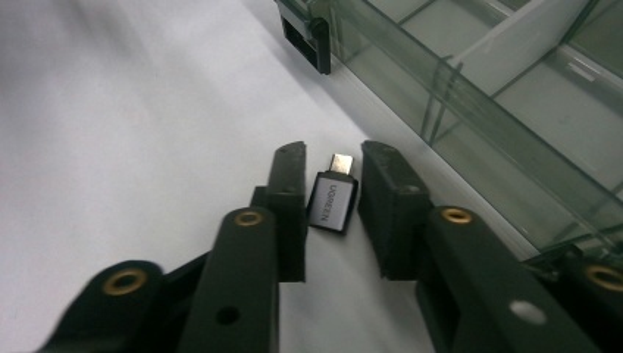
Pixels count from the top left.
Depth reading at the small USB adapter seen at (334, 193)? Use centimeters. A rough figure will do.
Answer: Maybe 10cm.
